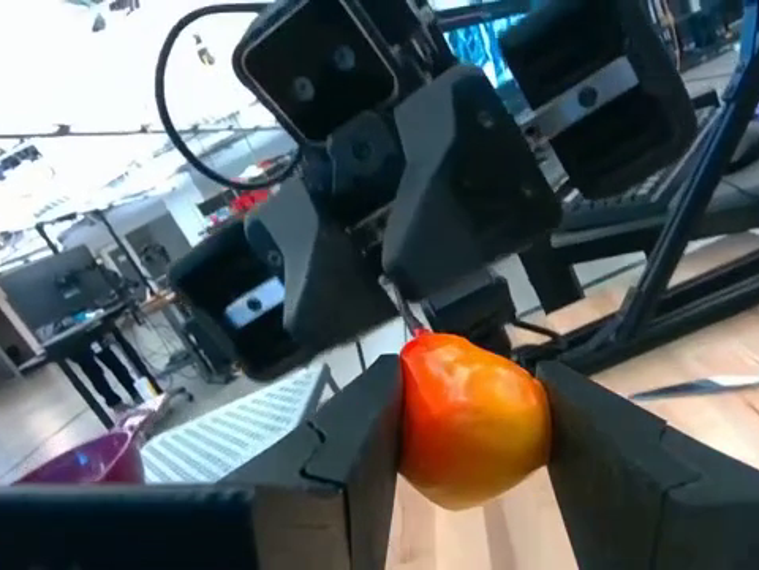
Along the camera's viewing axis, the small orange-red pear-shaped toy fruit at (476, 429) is 3.5 inches out.
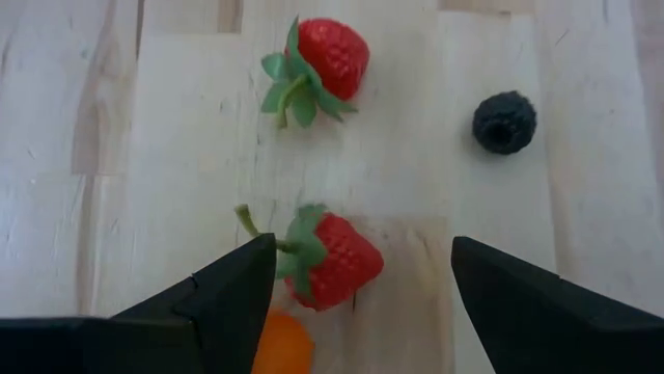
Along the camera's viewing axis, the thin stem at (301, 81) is 4.6 inches out.
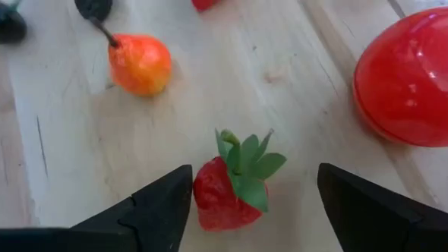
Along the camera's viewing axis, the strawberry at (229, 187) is 3.6 inches out.
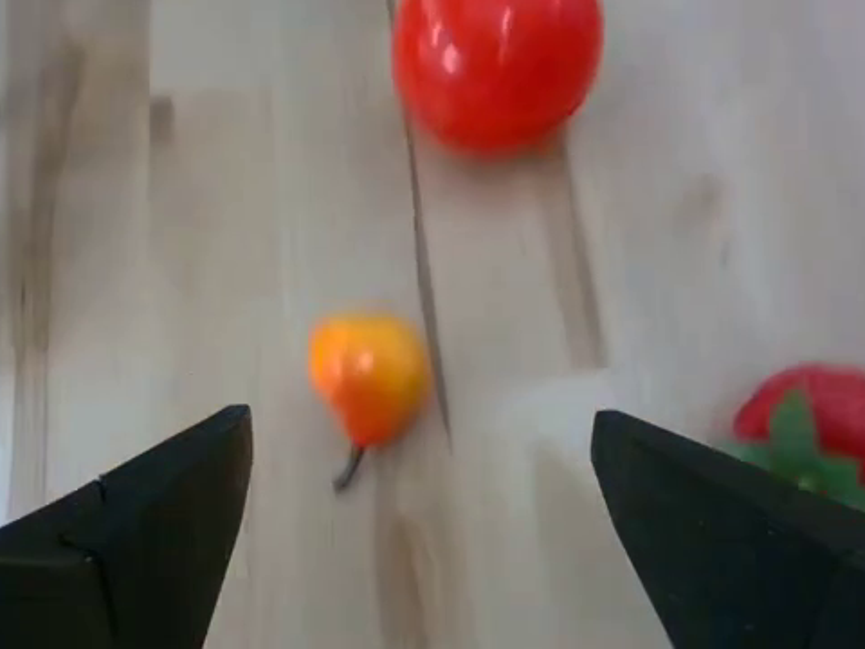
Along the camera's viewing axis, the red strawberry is 4.6 inches out.
